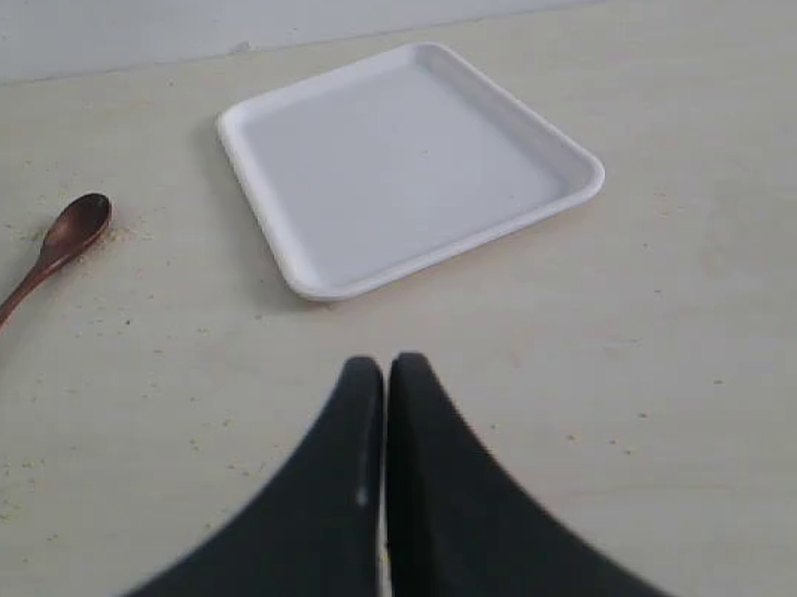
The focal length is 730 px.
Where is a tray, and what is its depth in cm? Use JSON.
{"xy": [407, 163], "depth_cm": 48.7}
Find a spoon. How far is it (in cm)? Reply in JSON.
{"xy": [8, 310], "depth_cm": 41.9}
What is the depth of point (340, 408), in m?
0.10
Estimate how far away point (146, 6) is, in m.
0.67
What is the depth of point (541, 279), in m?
0.38
